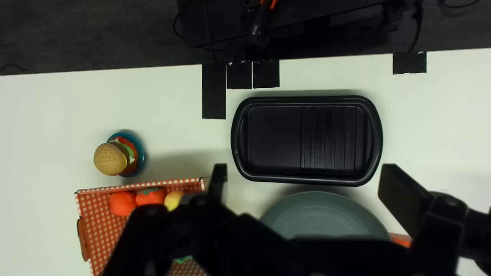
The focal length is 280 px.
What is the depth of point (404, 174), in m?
0.138
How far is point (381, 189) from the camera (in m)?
0.158
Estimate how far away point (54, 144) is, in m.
0.654
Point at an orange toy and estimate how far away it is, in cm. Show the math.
Position in the image: (123, 202)
Opposite edges: (110, 203), (136, 203)
Size in pixels = 136 - 110 = 26 px
Actual size ≈ 5.4 cm
Distance from the camera = focal length × actual size / size in pixels = 280 × 5.4 / 26 = 58.2 cm
